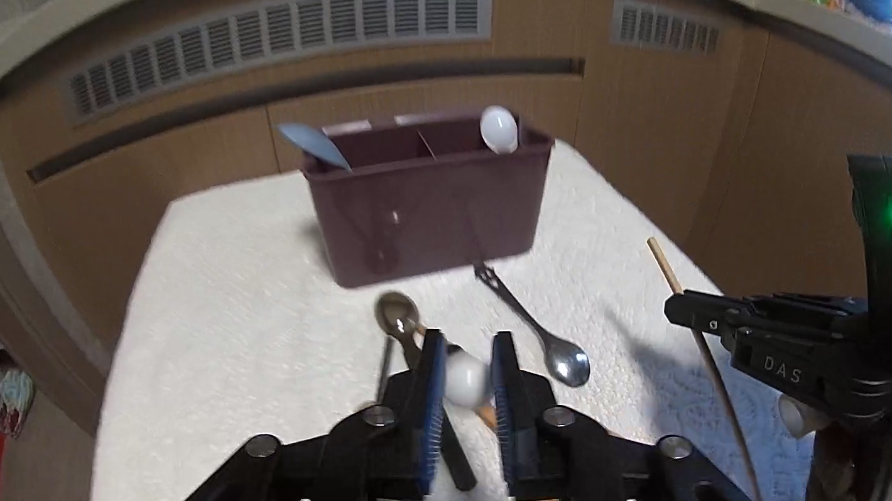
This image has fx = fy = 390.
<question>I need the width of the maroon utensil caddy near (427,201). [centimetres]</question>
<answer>17.5 centimetres</answer>
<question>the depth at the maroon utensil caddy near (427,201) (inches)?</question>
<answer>10.8 inches</answer>
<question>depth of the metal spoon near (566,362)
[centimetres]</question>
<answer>24.6 centimetres</answer>
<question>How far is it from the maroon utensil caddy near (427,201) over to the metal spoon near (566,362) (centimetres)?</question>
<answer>14.9 centimetres</answer>
